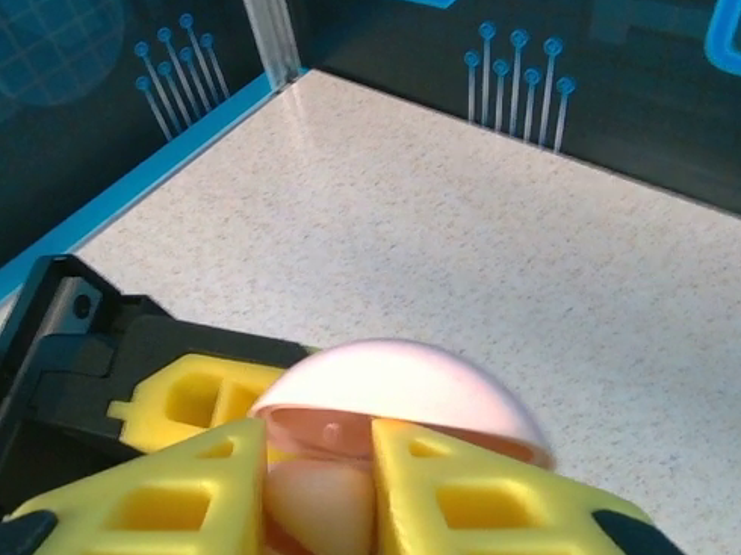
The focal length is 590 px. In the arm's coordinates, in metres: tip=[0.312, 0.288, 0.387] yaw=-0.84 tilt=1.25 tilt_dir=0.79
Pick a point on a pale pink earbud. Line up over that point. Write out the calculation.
Pale pink earbud: at (331, 487)
Spot straight below the gripper: (319, 448)
Offset right in the picture ≈ 0.004 m
Offset up in the picture ≈ -0.012 m
Picture right, in the arm's axes = (cos(yaw), sin(yaw)) = (cos(-0.84), sin(-0.84)) = (0.667, -0.745)
Picture up, in the arm's axes = (-sin(yaw), cos(yaw)) = (0.745, 0.667)
Move = offset right * picture right + offset up * picture up = 0.004 * (0.667, -0.745) + (-0.012) * (0.745, 0.667) = (-0.006, -0.011) m
Target = tip + move = (0.312, 0.288) + (-0.006, -0.011) = (0.306, 0.277) m
Distance to move = sqrt((-0.006)^2 + (-0.011)^2) = 0.013 m
Lined up before moving (within 0.02 m)? 0.013 < 0.02, so yes
